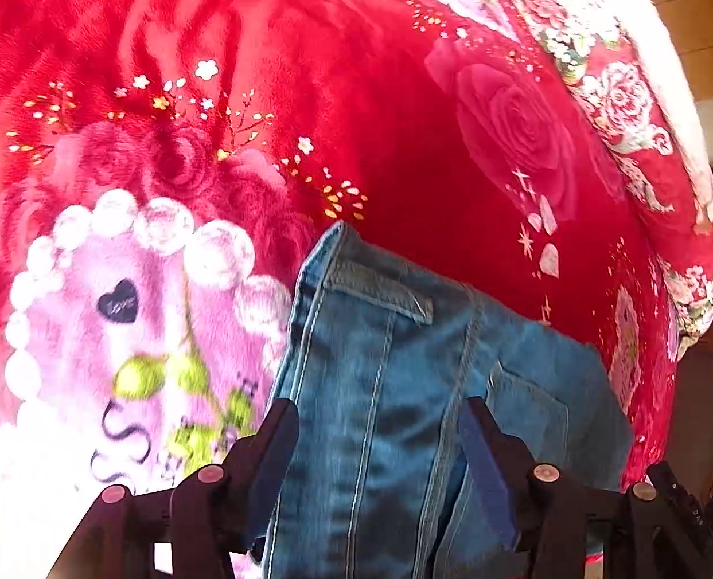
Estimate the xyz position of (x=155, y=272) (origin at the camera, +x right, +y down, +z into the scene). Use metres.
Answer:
(-0.087, -0.008, 0.135)

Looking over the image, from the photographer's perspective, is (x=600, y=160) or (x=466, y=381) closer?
(x=466, y=381)

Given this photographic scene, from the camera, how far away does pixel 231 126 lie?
0.541 ft

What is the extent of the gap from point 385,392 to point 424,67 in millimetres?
253

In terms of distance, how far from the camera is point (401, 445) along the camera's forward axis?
0.543 feet

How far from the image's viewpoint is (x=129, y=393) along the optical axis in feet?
0.40

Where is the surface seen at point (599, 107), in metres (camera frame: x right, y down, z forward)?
(0.409, -0.326, 0.444)

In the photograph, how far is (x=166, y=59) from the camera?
145 millimetres

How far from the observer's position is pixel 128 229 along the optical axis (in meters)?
0.13

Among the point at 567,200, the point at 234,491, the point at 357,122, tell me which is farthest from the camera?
the point at 567,200

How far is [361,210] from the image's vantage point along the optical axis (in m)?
0.20

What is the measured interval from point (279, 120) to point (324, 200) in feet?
0.18

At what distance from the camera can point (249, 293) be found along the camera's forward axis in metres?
0.16

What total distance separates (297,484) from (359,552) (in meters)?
0.05

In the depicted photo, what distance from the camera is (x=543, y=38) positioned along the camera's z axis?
409mm

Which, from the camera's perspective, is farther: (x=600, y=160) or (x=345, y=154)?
(x=600, y=160)

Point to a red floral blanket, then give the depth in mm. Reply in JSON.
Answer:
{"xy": [339, 110], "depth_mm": 199}

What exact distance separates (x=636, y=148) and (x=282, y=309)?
2.220 feet
